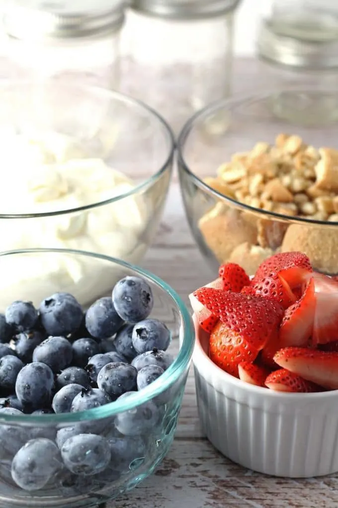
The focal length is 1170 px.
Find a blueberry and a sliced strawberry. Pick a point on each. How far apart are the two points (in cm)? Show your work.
Blueberry: at (35, 463), depth: about 34.6 cm
Sliced strawberry: at (242, 314), depth: about 38.2 cm
Difference across the image: about 7.6 cm
Depth difference = 38.2 - 34.6 = 3.6 cm
Total distance = sqrt(difference across the image^2 + depth difference^2) = sqrt(7.6^2 + 3.6^2) = 8.4 cm
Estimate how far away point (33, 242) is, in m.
0.460
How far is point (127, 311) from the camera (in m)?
0.401
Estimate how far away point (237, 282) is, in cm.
41.2
